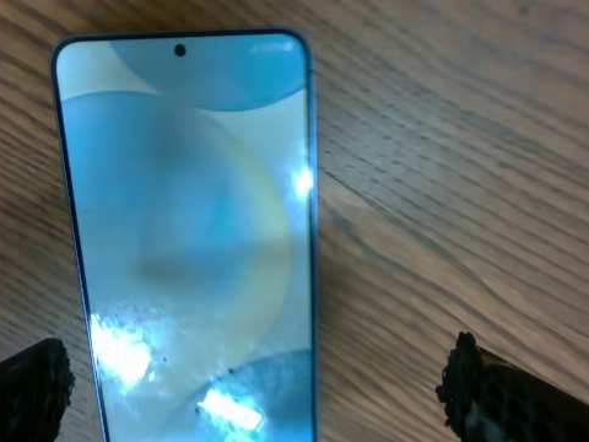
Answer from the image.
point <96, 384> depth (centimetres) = 12.9
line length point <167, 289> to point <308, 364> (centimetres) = 5.3
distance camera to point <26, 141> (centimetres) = 11.9
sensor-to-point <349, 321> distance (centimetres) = 14.5
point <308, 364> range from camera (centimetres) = 13.5
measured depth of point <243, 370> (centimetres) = 13.2
